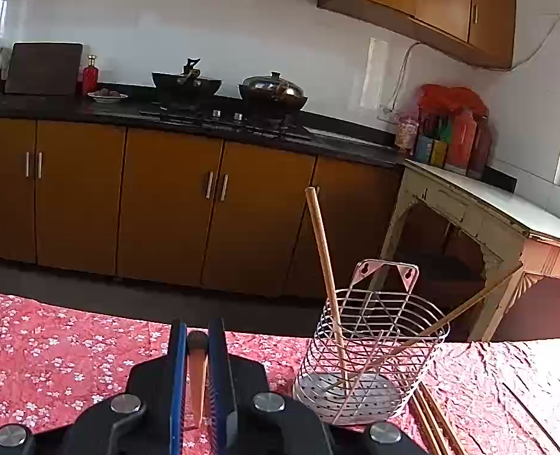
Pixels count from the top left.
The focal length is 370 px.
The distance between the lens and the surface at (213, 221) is 152 cm.
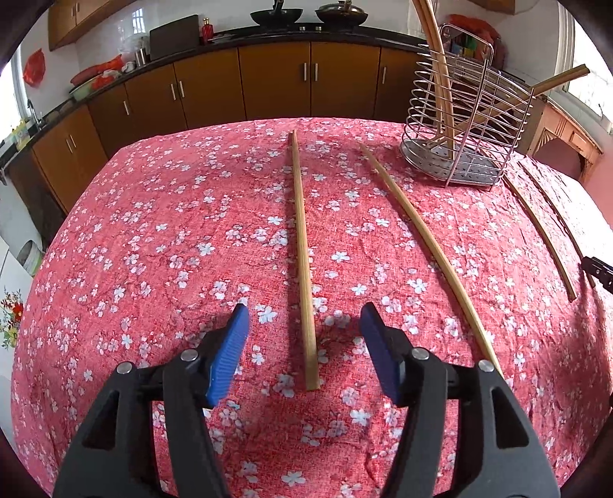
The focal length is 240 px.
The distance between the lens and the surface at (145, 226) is 17 cm.
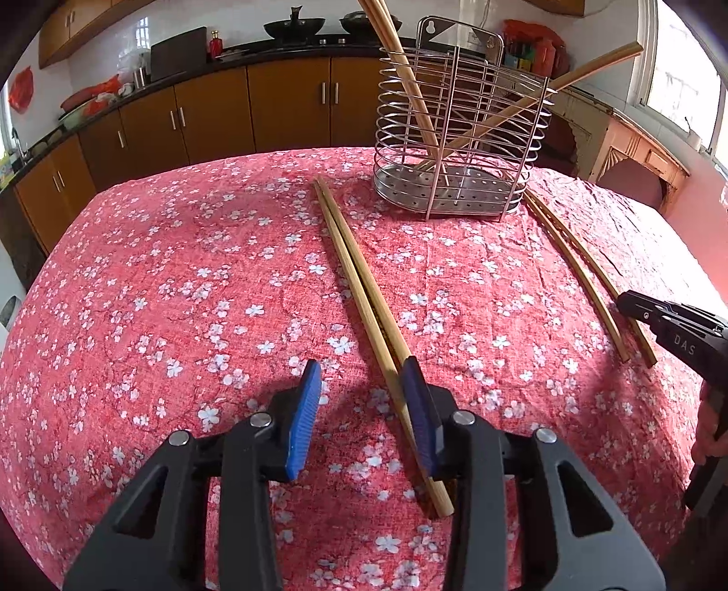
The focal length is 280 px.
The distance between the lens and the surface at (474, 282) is 18 cm.
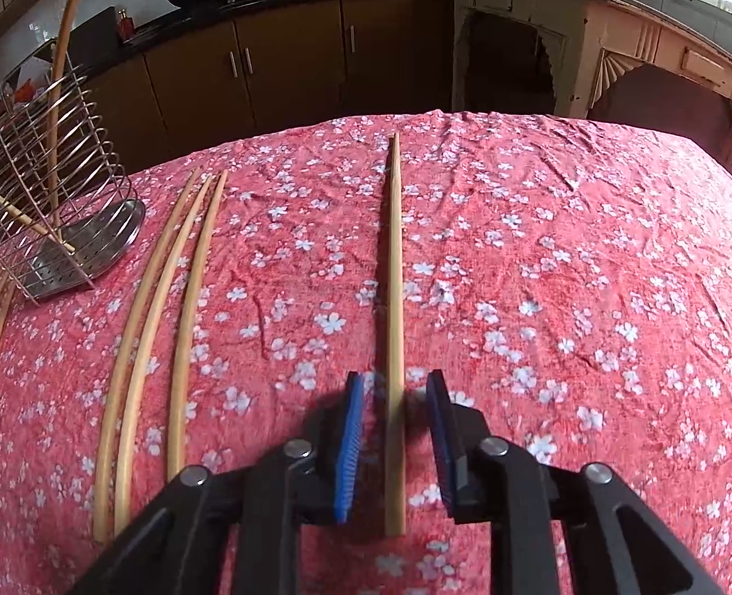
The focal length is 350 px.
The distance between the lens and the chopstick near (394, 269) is 17 cm.
